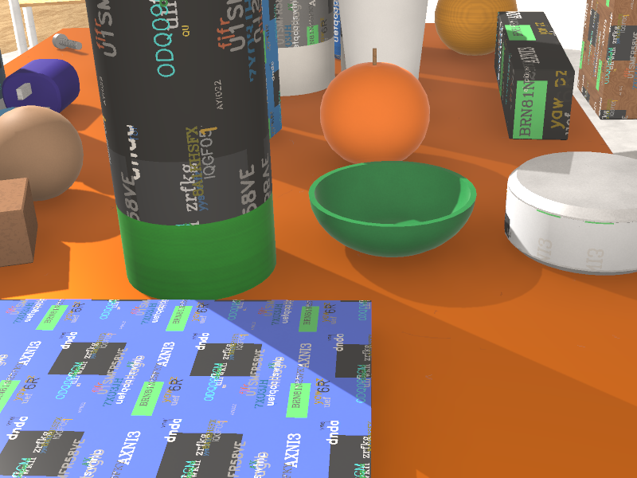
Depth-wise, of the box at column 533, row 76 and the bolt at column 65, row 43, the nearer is the box.
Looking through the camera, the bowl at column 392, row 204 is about 46.6 cm away.
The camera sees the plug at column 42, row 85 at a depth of 63.5 cm.
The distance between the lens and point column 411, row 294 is 39.2 cm.
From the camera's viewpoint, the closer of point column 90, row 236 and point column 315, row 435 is point column 315, row 435.
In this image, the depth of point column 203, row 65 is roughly 34.5 cm.
